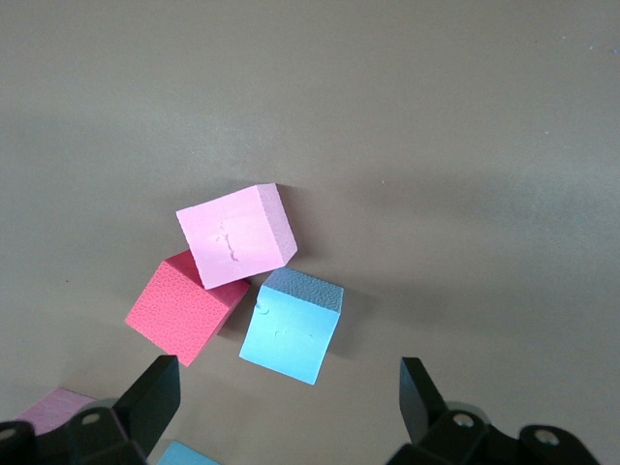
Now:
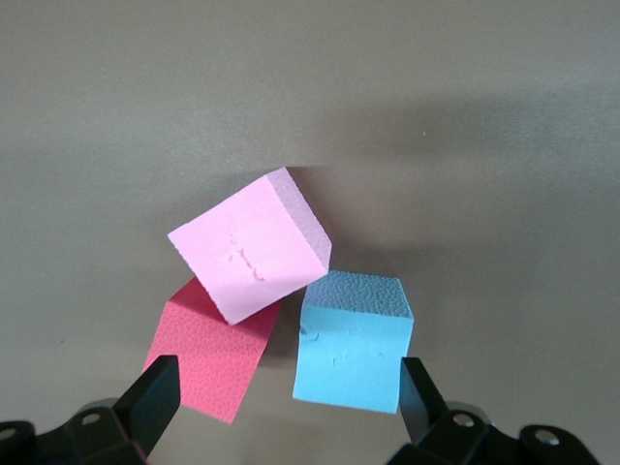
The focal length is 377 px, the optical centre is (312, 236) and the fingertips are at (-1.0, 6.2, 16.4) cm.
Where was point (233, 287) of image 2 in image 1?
[214, 261]
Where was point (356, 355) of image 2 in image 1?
[293, 332]
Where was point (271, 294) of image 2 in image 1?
[240, 272]
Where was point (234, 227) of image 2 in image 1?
[225, 217]
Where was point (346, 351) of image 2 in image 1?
[286, 327]
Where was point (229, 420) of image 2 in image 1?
[186, 364]
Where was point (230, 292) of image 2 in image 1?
[211, 264]
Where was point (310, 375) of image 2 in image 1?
[256, 340]
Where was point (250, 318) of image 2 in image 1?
[221, 287]
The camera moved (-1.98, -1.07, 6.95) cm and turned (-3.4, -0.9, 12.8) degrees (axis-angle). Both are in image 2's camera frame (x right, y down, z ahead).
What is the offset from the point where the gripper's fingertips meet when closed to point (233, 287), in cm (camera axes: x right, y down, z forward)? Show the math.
Same point in image 1: (214, 261)
Lens distortion: small
Without the rotation = (214, 261) rotated by (3.4, 0.9, -12.8) degrees = (226, 259)
Disparity in y = 259 − 287 = -28 px
Pixels from centre = 259 − 236 = 23 px
Depth = (focal length × move down − pixels from centre × move ahead) ÷ disparity = (377 × (-1.07) − 23 × 6.95) ÷ (-28) = (-403.39 − 159.85) ÷ (-28) = -563.24 ÷ (-28) = 20.1 cm
Right of the camera = (x − centre x) × depth ÷ focal length = (233 − 312) × 20.1 ÷ 377 = -4.2 cm
Down from the camera = (y − centre y) × depth ÷ focal length = (287 − 236) × 20.1 ÷ 377 = 2.7 cm
Offset = (right, down, depth) − fingertips = (-4.2, 2.7, 20.1) − (-1.0, 6.2, 16.4) = (-3.2, -3.5, 3.7) cm
Between the fingers? no
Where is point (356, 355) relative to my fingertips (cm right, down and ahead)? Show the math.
Same point in image 1: (293, 332)
Lens distortion: small
Without the rotation = (293, 332) rotated by (3.4, 0.9, -12.8) degrees = (318, 310)
Disparity in y = 310 − 355 = -45 px
Pixels from centre = 310 − 236 = 74 px
Depth = (focal length × move down − pixels from centre × move ahead) ÷ disparity = (377 × (-1.07) − 74 × 6.95) ÷ (-45) = (-403.39 − 514.3) ÷ (-45) = -917.69 ÷ (-45) = 20.4 cm
Right of the camera = (x − centre x) × depth ÷ focal length = (356 − 312) × 20.4 ÷ 377 = 2.4 cm
Down from the camera = (y − centre y) × depth ÷ focal length = (355 − 236) × 20.4 ÷ 377 = 6.4 cm
Offset = (right, down, depth) − fingertips = (2.4, 6.4, 20.4) − (-1.0, 6.2, 16.4) = (3.4, 0.2, 4.0) cm
Between the fingers? no
